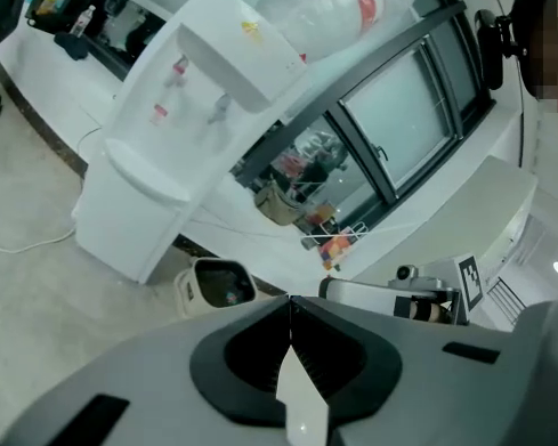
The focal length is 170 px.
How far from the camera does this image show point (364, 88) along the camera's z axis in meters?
0.734

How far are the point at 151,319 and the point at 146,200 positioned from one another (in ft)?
1.480

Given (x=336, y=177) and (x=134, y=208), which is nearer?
(x=134, y=208)

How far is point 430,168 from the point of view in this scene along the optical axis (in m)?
0.977

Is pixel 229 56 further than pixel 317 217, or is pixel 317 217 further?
pixel 317 217

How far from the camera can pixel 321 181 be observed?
3.956 ft

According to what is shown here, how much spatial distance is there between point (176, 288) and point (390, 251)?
3.864 feet

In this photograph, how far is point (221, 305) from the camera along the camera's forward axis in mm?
626

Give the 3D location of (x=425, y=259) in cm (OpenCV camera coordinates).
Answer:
(83.1, 22.5, 79.3)

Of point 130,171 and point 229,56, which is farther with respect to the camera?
point 130,171

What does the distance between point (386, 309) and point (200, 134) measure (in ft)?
1.381

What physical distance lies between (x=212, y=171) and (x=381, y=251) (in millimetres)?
1102

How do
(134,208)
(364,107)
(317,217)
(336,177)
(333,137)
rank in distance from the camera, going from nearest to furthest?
(134,208) < (364,107) < (333,137) < (336,177) < (317,217)

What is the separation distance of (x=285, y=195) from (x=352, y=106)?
0.638m

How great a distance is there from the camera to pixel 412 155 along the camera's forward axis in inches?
39.13

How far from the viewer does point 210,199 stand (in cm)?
69.4

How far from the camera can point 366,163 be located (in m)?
0.962

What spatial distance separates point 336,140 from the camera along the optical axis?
98.4 cm

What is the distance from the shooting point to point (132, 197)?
0.351 meters

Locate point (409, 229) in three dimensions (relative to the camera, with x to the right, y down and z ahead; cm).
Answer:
(84.3, 5.7, 95.1)

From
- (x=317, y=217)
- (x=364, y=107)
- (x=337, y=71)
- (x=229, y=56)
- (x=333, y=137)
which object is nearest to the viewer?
(x=229, y=56)

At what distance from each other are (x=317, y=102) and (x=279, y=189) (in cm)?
49.9

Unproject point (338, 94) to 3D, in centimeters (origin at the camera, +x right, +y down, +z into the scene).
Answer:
(30.3, -66.4, 71.6)
